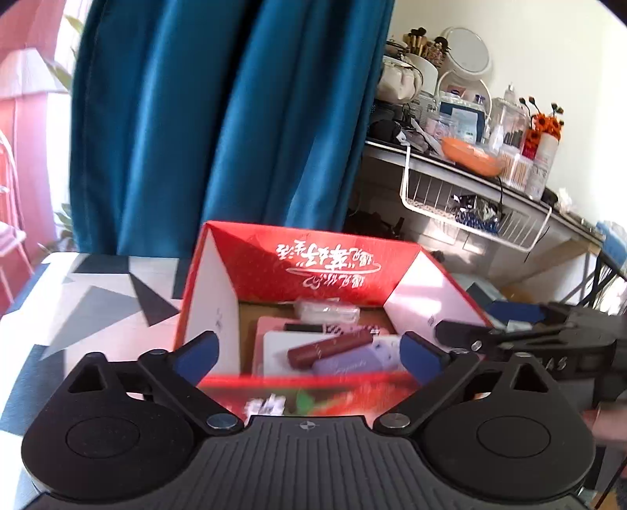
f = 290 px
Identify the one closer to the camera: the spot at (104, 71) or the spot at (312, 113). Between the spot at (312, 113) and the spot at (104, 71), the nearer to the camera turns out to be the spot at (104, 71).
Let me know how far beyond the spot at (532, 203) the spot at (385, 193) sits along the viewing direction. The depth gap between the spot at (532, 203) and the farther spot at (385, 193) is 58.4 cm.
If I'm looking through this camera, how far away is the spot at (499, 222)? The range from the camera to the spot at (499, 222) is 58.7 cm.
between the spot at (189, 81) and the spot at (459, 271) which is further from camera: Measured from the camera, the farther of the spot at (189, 81) and the spot at (459, 271) is the spot at (459, 271).
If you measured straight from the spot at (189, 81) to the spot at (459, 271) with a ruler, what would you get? The 3D distance between the spot at (189, 81) and the spot at (459, 271) comes to 118.9 cm.
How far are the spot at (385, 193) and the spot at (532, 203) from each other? The vector from the spot at (385, 193) to the spot at (532, 203) has a length of 62.6 cm.
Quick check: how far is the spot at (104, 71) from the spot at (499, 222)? From the spot at (104, 71) to the spot at (499, 222) it is 81.1 cm.
